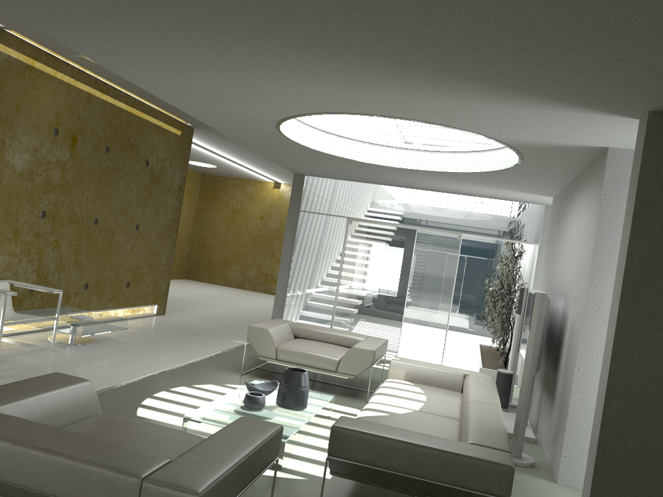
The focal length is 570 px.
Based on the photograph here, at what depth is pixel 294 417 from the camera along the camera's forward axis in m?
4.54

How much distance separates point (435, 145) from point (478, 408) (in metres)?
3.55

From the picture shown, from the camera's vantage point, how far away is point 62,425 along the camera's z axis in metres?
3.07

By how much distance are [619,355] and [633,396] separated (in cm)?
25

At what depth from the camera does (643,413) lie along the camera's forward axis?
3.47 m

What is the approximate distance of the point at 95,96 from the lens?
7466 mm

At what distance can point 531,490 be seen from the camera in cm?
432

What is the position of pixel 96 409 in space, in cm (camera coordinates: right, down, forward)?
(-137, 94, 336)

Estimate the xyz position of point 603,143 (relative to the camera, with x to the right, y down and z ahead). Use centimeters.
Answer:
(212, -82, 446)

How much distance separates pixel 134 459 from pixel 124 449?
115 mm

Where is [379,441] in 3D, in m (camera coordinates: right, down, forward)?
(0.27, 1.07, 3.19)

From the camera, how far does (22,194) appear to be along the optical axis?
257 inches

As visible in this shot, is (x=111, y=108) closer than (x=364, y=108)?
No

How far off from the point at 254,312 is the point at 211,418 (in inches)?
314

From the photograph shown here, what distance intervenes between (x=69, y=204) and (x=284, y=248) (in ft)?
10.9

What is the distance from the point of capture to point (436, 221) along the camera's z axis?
8774mm

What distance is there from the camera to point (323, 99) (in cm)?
444

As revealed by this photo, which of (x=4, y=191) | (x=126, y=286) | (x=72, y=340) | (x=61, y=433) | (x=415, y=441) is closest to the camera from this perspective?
(x=61, y=433)

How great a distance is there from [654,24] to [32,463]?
10.3 ft

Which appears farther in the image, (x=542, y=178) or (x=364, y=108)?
(x=542, y=178)

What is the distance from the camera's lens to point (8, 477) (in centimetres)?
235

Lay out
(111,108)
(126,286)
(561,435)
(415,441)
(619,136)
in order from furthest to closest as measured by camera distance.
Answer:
1. (126,286)
2. (111,108)
3. (561,435)
4. (619,136)
5. (415,441)

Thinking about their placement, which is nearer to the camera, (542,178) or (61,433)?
(61,433)
